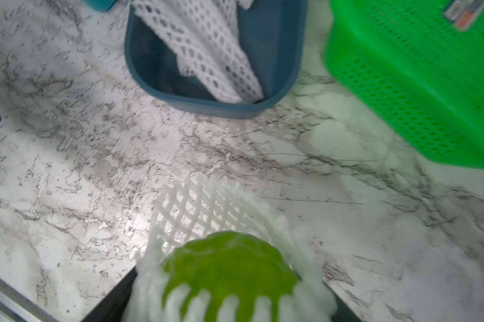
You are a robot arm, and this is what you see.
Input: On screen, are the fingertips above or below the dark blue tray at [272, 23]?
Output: below
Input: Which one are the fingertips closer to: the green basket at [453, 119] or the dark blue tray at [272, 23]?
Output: the green basket
